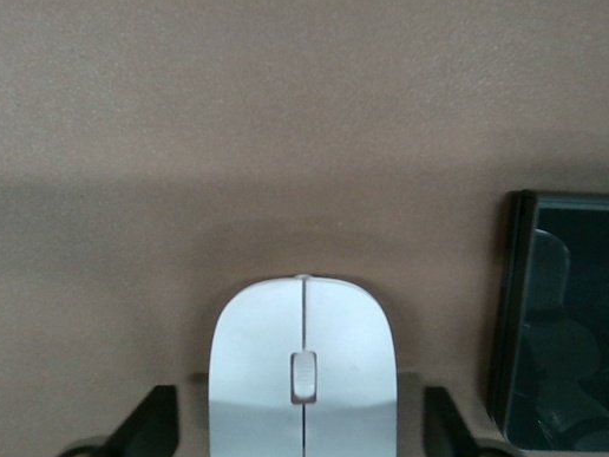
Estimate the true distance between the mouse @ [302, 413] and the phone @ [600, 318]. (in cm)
Just about 9.5 cm.
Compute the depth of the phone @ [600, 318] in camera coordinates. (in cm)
Roughly 13.4 cm.
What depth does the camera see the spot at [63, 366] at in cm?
Approximately 15.4 cm.
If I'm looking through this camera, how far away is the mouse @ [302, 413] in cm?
It's about 13.2 cm away.
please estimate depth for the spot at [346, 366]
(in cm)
About 13.1 cm.
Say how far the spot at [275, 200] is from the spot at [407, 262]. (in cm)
Close to 4.7 cm.
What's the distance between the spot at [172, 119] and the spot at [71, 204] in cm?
That's roughly 4.2 cm.
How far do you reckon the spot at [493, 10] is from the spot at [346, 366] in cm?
They're about 11.3 cm apart.
